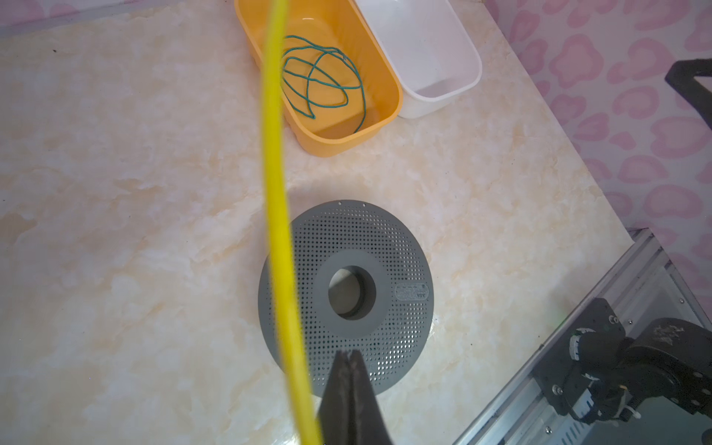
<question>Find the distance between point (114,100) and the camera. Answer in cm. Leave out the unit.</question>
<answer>32.2</answer>
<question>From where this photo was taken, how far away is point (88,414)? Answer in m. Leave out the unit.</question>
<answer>0.253</answer>
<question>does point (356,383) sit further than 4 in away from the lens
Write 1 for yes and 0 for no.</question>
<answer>0</answer>
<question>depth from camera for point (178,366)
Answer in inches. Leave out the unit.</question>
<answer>11.0</answer>
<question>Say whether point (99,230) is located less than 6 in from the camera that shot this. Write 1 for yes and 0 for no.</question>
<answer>0</answer>
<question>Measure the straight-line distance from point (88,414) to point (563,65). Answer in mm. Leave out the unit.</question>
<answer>909</answer>
